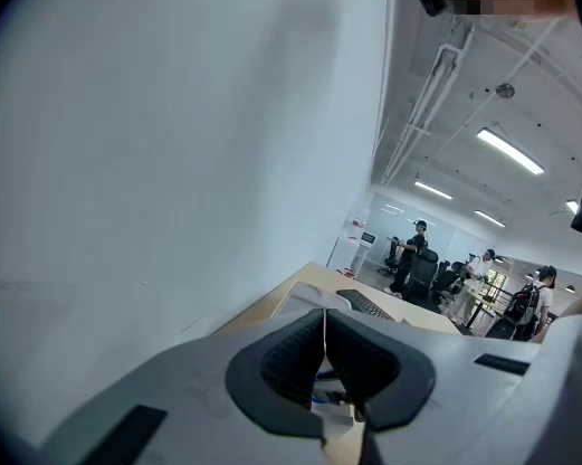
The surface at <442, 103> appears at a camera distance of 167.5 centimetres.
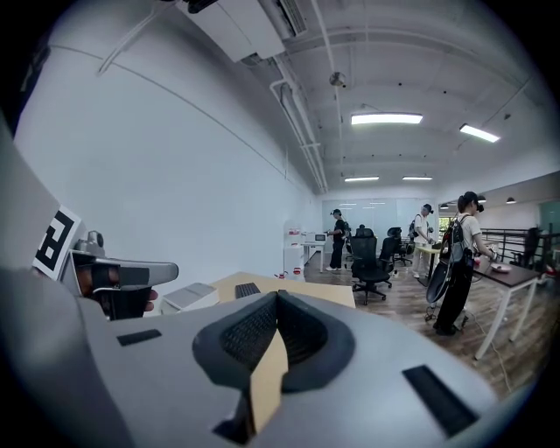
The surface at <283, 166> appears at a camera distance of 227.6 centimetres.
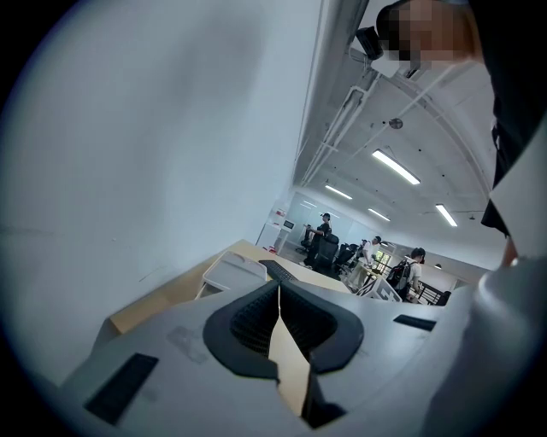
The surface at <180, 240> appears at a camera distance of 32.7 centimetres.
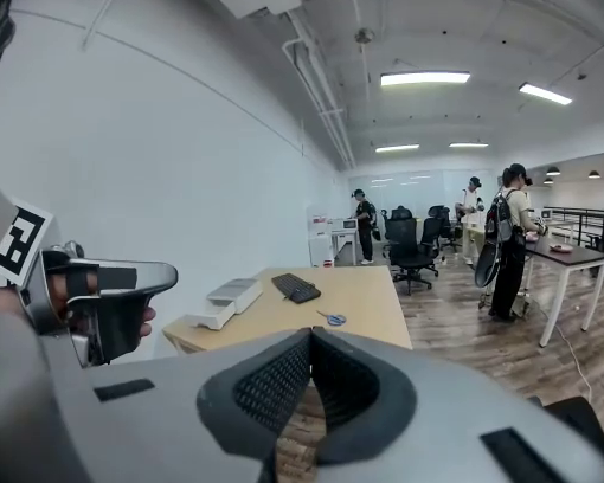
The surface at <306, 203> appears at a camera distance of 252.7 centimetres.
